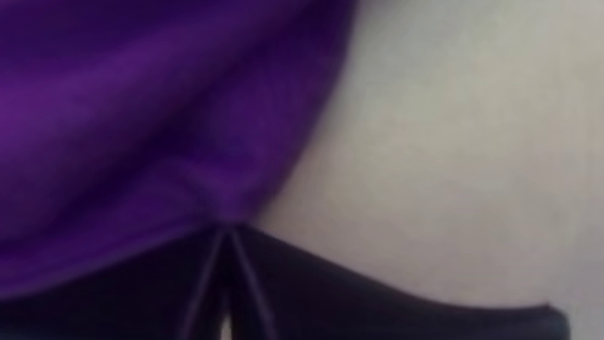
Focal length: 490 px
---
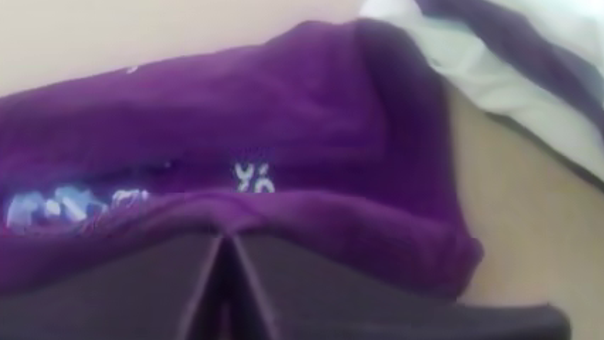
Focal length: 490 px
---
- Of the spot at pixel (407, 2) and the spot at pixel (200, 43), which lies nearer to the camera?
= spot at pixel (407, 2)
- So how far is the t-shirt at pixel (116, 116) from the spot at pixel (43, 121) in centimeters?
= 7.4
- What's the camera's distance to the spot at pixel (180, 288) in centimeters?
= 6.2
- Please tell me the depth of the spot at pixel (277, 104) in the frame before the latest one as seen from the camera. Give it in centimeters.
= 11.4
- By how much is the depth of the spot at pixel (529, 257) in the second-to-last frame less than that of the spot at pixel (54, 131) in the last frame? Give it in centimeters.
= 20.1
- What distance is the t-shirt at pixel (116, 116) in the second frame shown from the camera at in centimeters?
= 31.2
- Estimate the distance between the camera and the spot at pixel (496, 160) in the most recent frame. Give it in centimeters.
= 32.2
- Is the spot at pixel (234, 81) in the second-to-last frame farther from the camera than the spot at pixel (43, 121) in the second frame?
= nope
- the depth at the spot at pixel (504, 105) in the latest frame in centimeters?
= 30.4
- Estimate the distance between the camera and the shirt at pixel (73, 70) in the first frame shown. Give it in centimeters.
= 10.8
